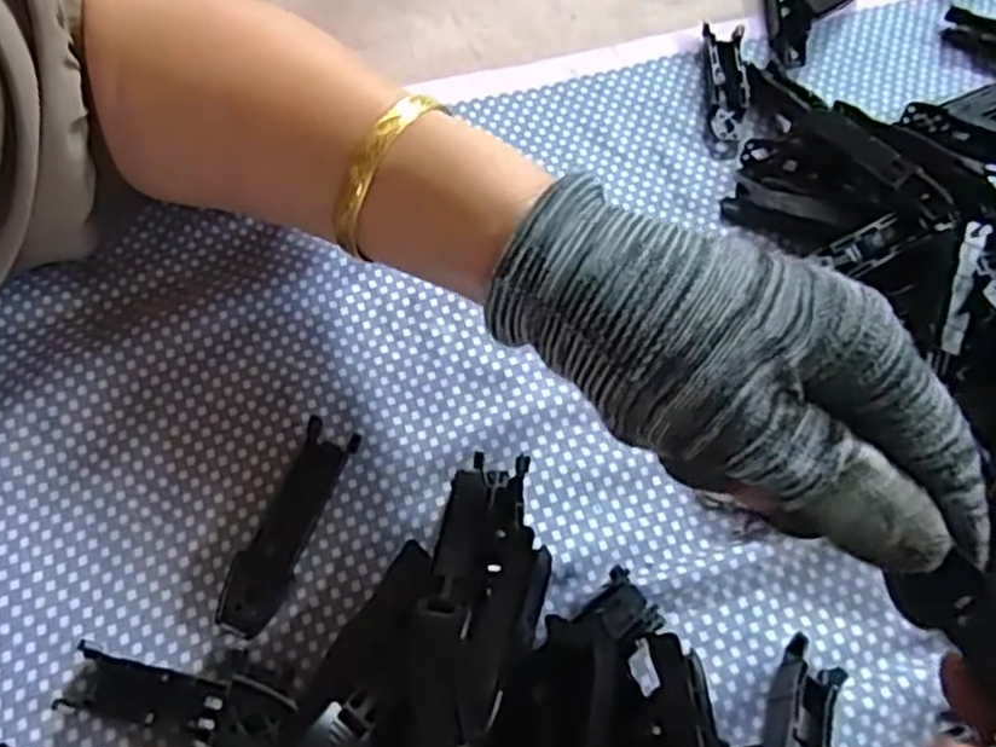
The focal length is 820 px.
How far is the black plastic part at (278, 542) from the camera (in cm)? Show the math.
Opposite edges: (328, 436), (232, 636)
Physical size ≈ 7.1 cm
Size in the image = sqrt((328 - 232)^2 + (636 - 436)^2) = 222 px
Depth = focal length * physical size / size in the image = 820 * 7.1 / 222 = 26.2 cm
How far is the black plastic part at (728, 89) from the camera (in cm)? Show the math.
Opposite edges: (713, 28), (718, 155)
Physical size ≈ 5.7 cm
Size in the image = sqrt((718 - 713)^2 + (155 - 28)^2) = 127 px
Depth = focal length * physical size / size in the image = 820 * 5.7 / 127 = 36.8 cm
